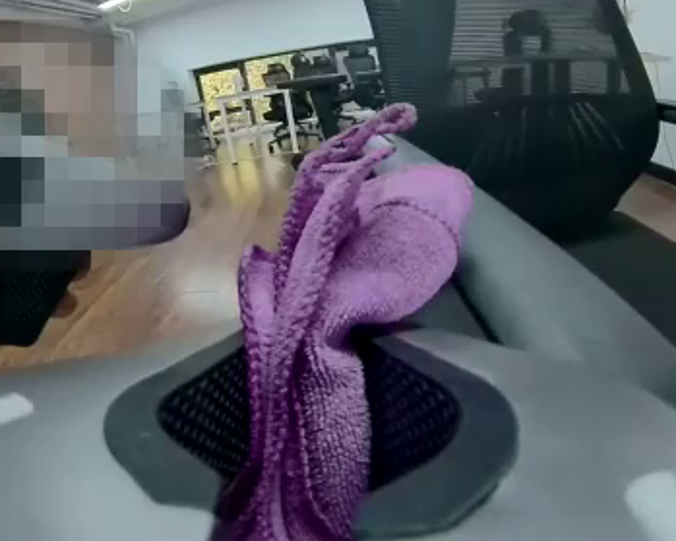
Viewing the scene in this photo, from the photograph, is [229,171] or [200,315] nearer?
[200,315]

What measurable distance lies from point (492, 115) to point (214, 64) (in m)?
5.22

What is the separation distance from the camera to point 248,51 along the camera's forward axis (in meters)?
3.70

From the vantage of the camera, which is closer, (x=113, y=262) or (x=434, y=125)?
(x=434, y=125)

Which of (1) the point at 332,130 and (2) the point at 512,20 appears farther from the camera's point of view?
(1) the point at 332,130

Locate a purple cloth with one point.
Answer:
(351, 247)

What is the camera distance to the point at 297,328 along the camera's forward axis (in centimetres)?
7.8

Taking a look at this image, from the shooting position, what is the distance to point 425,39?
0.869ft

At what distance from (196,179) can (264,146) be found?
1.32 m

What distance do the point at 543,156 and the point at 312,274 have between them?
0.42 meters

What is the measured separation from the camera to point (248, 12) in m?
3.26

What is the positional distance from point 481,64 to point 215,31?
16.936 ft

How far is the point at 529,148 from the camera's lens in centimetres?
33.6

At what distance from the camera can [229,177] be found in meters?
2.49

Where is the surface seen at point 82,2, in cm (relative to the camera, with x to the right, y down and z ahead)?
(-342.9, -321.1, 189.5)

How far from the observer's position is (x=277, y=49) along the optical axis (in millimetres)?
3736

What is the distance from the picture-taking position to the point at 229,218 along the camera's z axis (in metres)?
1.73

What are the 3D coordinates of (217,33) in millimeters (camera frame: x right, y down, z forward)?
(-1958, -3705, 3424)
